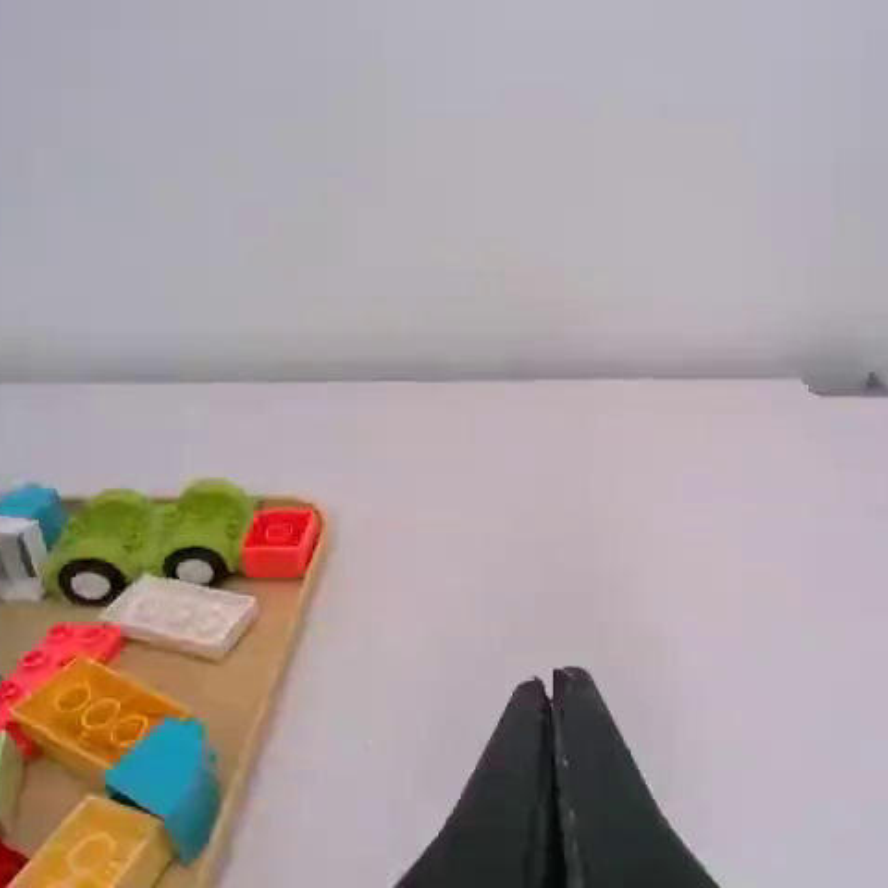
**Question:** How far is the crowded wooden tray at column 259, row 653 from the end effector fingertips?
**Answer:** 27.8 cm

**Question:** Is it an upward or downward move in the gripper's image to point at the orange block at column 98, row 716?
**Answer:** down

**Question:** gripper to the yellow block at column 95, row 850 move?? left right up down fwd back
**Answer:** 15.0 cm left, 14.8 cm down, 8.3 cm forward

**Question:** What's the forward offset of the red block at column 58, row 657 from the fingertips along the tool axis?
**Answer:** 17.3 cm

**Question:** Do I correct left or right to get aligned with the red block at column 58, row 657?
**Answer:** left

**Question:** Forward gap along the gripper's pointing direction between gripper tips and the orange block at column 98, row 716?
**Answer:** 13.6 cm

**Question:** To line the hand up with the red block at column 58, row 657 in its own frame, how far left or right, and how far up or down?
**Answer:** 21.8 cm left, 14.8 cm down

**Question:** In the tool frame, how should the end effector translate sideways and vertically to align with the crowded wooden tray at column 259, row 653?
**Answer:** 13.4 cm left, 15.7 cm down

